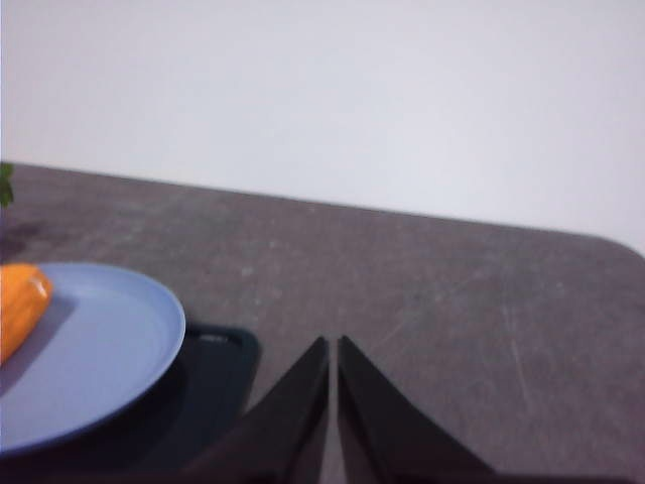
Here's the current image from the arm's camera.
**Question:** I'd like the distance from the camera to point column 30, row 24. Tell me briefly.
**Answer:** Approximately 67.3 centimetres.

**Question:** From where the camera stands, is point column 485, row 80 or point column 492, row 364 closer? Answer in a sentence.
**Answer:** That's point column 492, row 364.

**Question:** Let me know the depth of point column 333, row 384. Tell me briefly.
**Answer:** Approximately 34.3 centimetres.

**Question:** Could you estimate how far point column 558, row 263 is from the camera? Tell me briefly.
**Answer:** About 63.1 centimetres.

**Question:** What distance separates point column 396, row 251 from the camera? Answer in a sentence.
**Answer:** The camera is 60.2 centimetres from point column 396, row 251.

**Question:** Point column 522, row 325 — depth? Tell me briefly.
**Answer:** Roughly 46.5 centimetres from the viewpoint.

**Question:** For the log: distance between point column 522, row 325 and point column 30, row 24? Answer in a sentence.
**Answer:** It comes to 78.8 centimetres.

